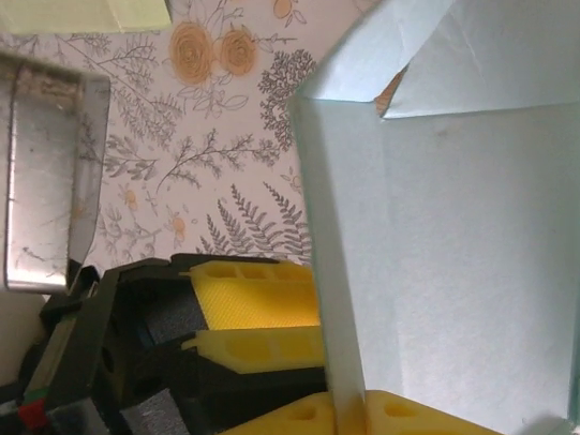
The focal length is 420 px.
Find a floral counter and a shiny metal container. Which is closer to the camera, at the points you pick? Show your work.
Floral counter: pixel (213, 155), depth ≈ 30.1 cm
Shiny metal container: pixel (42, 188), depth ≈ 7.4 cm
Depths: 7.4 < 30.1
Closer to the camera: shiny metal container
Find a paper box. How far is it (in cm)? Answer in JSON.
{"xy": [471, 241], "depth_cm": 13.5}
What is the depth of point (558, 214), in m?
0.178
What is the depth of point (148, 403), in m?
0.084
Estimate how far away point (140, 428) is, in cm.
8.5
